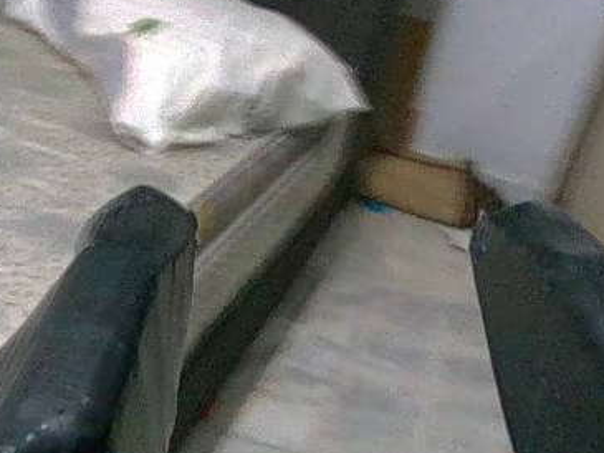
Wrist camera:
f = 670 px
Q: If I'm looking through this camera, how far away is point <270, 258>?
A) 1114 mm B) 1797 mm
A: A) 1114 mm
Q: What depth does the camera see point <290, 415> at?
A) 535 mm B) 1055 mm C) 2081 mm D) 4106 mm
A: B) 1055 mm
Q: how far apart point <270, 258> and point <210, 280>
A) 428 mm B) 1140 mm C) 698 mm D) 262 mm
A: D) 262 mm
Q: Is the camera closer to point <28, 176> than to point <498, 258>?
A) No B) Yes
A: A) No
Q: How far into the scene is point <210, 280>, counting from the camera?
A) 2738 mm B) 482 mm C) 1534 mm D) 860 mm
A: D) 860 mm
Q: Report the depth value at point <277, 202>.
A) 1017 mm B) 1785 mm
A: A) 1017 mm
